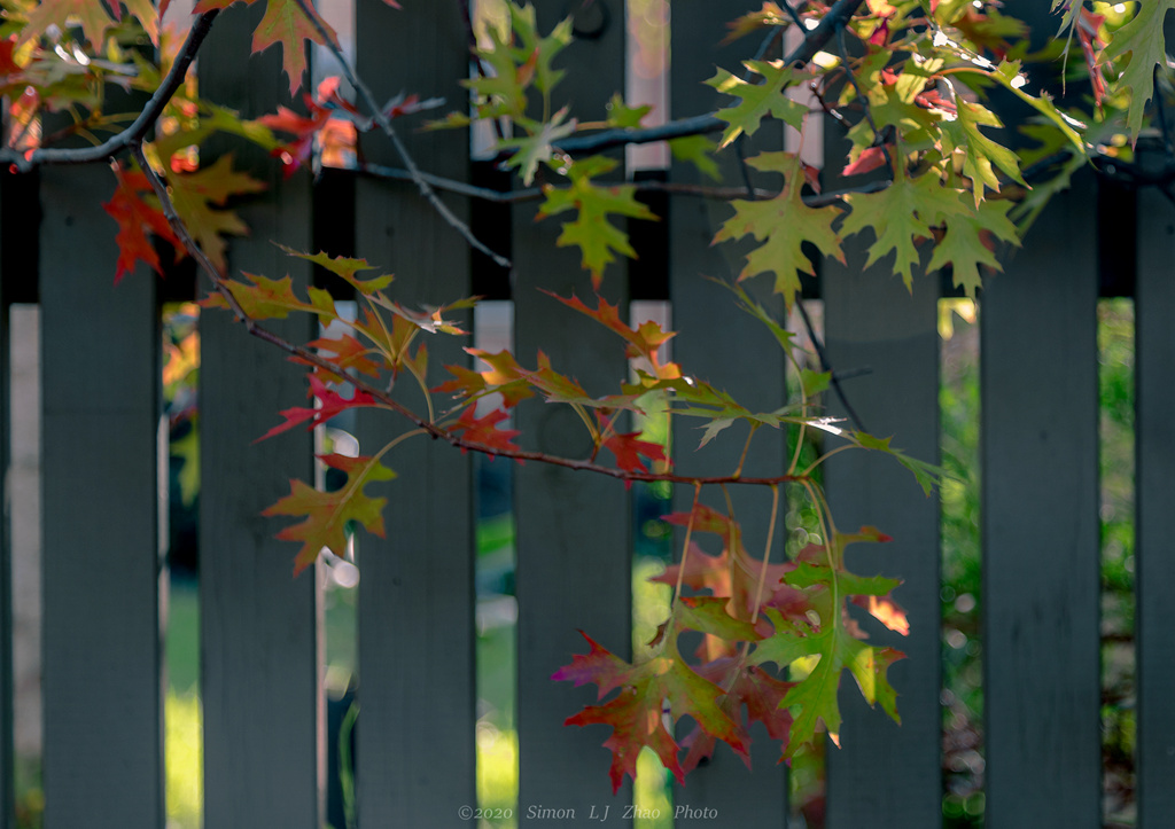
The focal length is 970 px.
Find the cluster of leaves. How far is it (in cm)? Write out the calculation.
Location: (742, 651)
Opposite edges: (570, 722), (894, 581)
Apparent span = √((894 − 570)² + (722 − 581)²) = 353 px
Actual span ≈ 21.9 cm
Depth = focal length × actual span / apparent span = 970 × 21.9 / 353 = 60.2 cm
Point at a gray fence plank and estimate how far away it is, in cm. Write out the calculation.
Location: (1041, 528)
Opposite edges: (1041, 823), (1065, 194)
Apparent span = √((1065 − 1041)² + (823 − 194)²) = 629 px
Actual span ≈ 53.9 cm
Depth = focal length × actual span / apparent span = 970 × 53.9 / 629 = 83.1 cm
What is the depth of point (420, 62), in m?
0.82
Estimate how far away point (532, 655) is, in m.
0.82
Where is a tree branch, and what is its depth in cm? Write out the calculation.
Location: (382, 395)
Opposite edges: (133, 150), (800, 479)
Apparent span = √((800 − 133)² + (479 − 150)²) = 744 px
Actual span ≈ 44.5 cm
Depth = focal length × actual span / apparent span = 970 × 44.5 / 744 = 58.0 cm
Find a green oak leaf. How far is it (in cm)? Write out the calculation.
Location: (783, 228)
Opposite edges: (775, 153), (790, 307)
Apparent span = √((790 − 775)² + (307 − 153)²) = 155 px
Actual span ≈ 10.2 cm
Depth = focal length × actual span / apparent span = 970 × 10.2 / 155 = 63.8 cm
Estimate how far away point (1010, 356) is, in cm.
82.8
